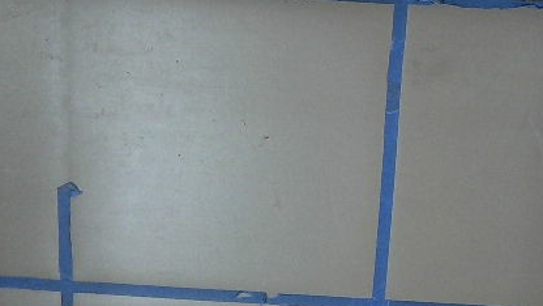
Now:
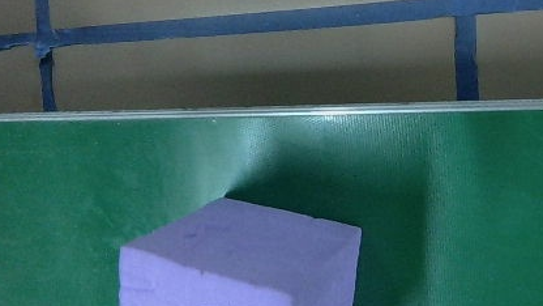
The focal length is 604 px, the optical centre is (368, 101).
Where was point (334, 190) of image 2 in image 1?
out of view
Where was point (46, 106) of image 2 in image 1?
out of view
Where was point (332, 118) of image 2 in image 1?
out of view
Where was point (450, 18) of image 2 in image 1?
out of view
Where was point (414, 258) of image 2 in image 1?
out of view
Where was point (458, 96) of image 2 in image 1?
out of view
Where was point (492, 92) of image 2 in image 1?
out of view
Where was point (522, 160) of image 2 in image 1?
out of view
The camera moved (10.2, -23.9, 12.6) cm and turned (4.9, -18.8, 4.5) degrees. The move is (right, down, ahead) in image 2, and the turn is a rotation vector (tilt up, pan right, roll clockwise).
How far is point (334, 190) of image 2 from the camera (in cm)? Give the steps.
Match in image 1: out of view, so can't triangulate
Depth by eye ≈ 22.9 cm
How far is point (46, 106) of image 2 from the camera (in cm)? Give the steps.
Match in image 1: out of view, so can't triangulate
Depth by eye ≈ 35.9 cm
